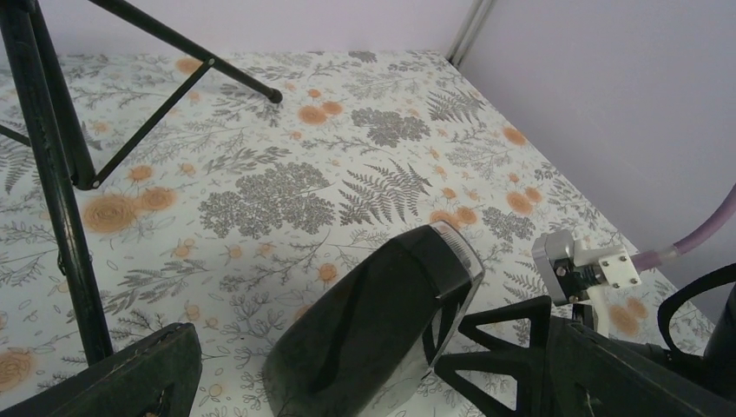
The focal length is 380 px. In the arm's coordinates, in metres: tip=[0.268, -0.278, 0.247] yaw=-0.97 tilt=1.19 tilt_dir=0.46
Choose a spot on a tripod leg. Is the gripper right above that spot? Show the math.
Tripod leg: at (26, 67)
Spot straight below the gripper: below the image
Gap right in the image ≈ -0.178 m
Gap up in the image ≈ 0.154 m
Image right, in the arm's axes = (cos(yaw), sin(yaw)) = (cos(-0.97), sin(-0.97)) = (0.565, -0.825)
Image up, in the arm's axes = (-sin(yaw), cos(yaw)) = (0.825, 0.565)
Move = gap right · image right + gap up · image up = -0.178 · (0.565, -0.825) + 0.154 · (0.825, 0.565) = (0.026, 0.234) m
New position = tip + move = (0.268, -0.278) + (0.026, 0.234) = (0.294, -0.044) m
Distance to move = √(0.026² + 0.234²) = 0.235 m
Lined up (within 0.02 m)? 0.235 ≥ 0.02, so no
